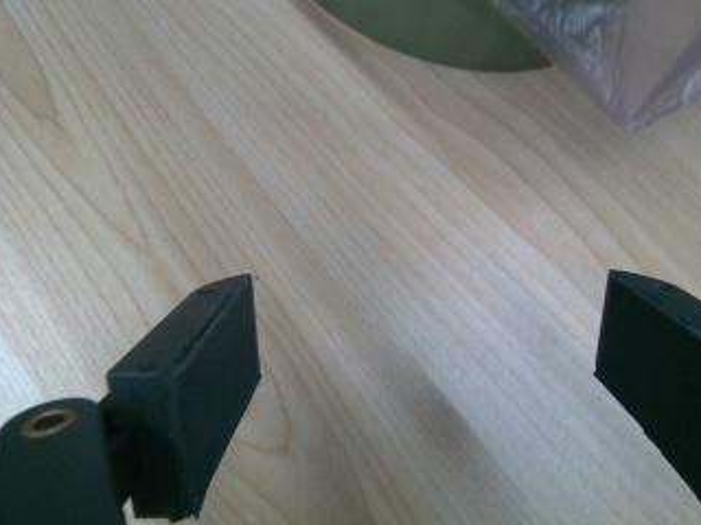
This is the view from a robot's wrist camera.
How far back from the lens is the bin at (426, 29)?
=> 173 millimetres
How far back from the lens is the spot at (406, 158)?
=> 162 millimetres
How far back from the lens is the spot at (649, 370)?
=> 78 millimetres
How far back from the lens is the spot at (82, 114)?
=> 153 millimetres
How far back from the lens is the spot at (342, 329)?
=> 135 millimetres
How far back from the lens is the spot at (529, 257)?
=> 153 millimetres
